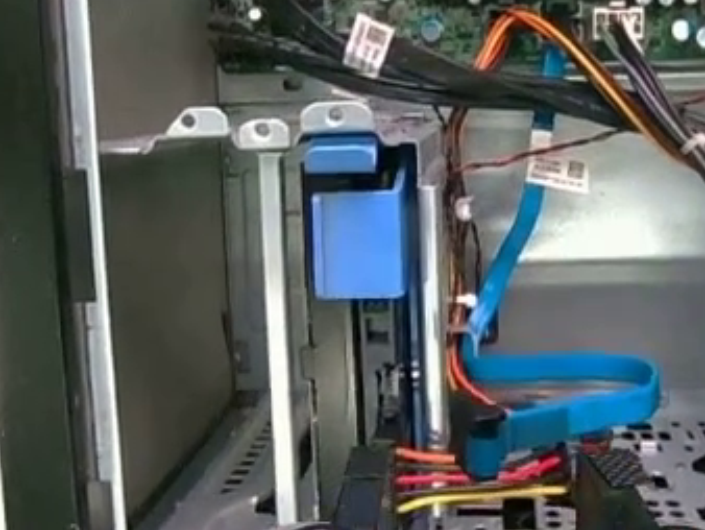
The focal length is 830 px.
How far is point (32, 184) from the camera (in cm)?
18.8
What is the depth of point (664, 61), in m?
0.332
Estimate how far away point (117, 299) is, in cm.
24.6
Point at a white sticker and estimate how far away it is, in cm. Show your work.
Position in the image: (555, 174)
Endpoints: (527, 169), (587, 178)
Span in the image = √((587 - 527)² + (178 - 169)²) = 61 px
Actual span ≈ 2.3 cm
Distance from the camera = focal length × actual span / span in the image = 830 × 2.3 / 61 = 31.3 cm
